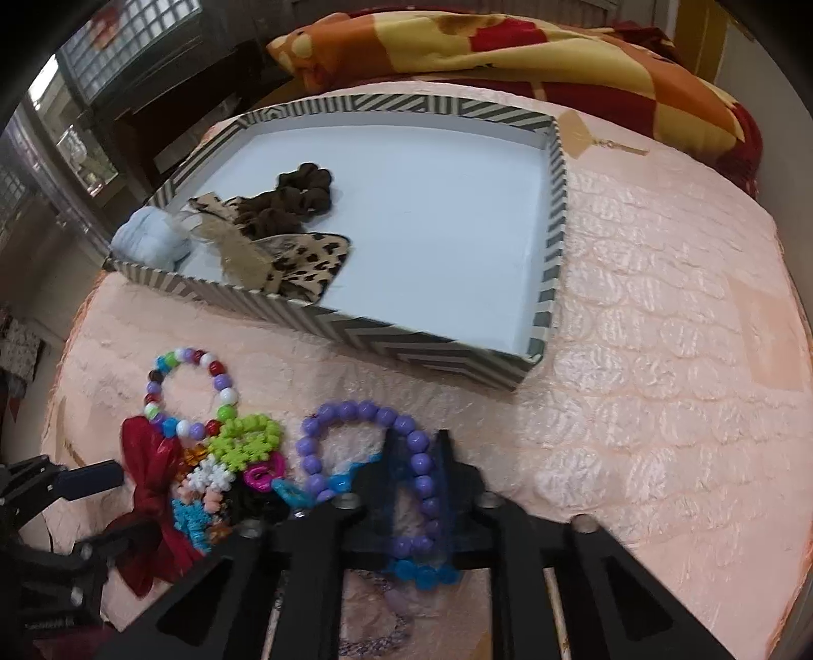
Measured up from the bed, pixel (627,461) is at 0 inches.
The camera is 5 inches above the bed.
